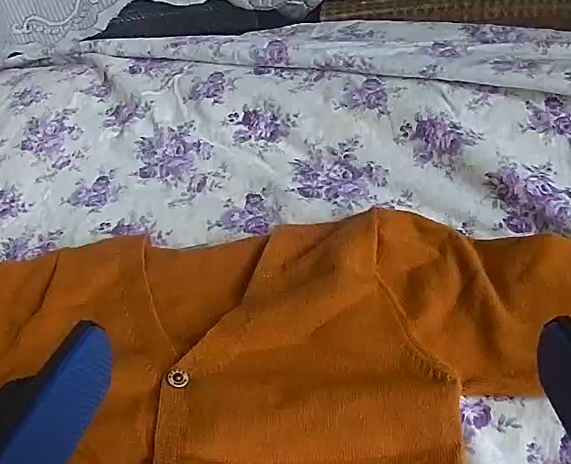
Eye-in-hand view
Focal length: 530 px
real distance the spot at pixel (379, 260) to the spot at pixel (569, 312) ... 12.1 cm.
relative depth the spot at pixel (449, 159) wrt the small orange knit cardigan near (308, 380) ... 9.5 cm.
